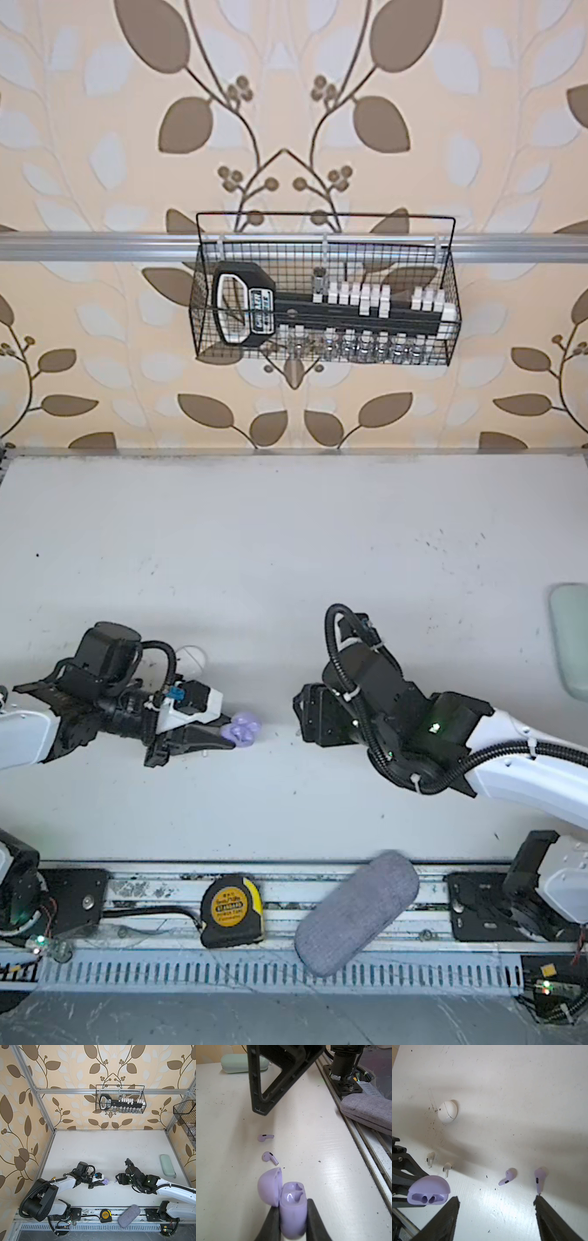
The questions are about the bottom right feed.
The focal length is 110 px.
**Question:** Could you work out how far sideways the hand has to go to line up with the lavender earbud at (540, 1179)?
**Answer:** 6.9 cm right.

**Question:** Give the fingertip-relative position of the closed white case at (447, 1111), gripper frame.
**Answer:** 10.6 cm left, 3.0 cm up and 18.5 cm forward.

